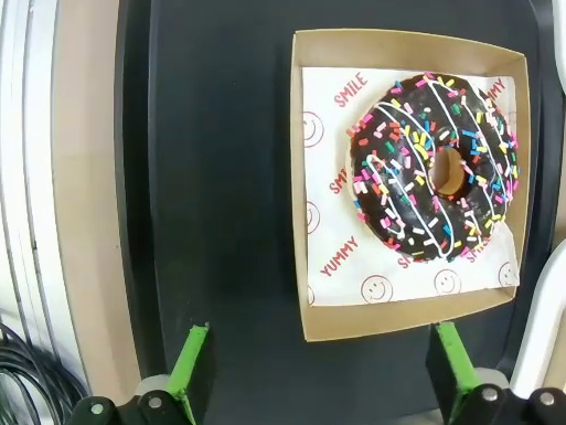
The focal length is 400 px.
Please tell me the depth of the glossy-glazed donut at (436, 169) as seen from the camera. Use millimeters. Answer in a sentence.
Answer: From the lens, the glossy-glazed donut at (436, 169) is about 191 millimeters away.
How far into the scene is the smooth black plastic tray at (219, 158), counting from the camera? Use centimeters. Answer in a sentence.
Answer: The distance between the lens and the smooth black plastic tray at (219, 158) is 19.4 centimeters.
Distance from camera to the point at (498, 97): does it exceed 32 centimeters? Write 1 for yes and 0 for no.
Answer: 0
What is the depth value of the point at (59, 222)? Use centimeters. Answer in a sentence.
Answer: The range from the camera to the point at (59, 222) is 19.5 centimeters.
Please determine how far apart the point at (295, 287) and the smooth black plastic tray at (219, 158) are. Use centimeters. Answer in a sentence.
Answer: A string stretched from the point at (295, 287) to the smooth black plastic tray at (219, 158) would measure 7.7 centimeters.
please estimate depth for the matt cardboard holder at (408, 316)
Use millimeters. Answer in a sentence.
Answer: In camera coordinates, the matt cardboard holder at (408, 316) has a depth of 203 millimeters.
